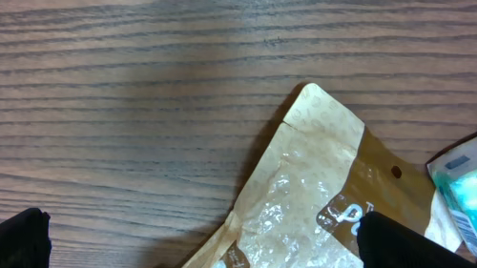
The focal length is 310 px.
> Looking at the image, is the small white barcode label situated on the gripper's left or right?
right
> State whether the pale blue packet appears left or right of the gripper.
right
> Would the gripper still be short of the small white barcode label after advancing 9cm in the direction it points? Yes or no?
no
> How far does the hand need to go straight ahead to be even with the pale blue packet? Give it in centimeters.
6.6cm
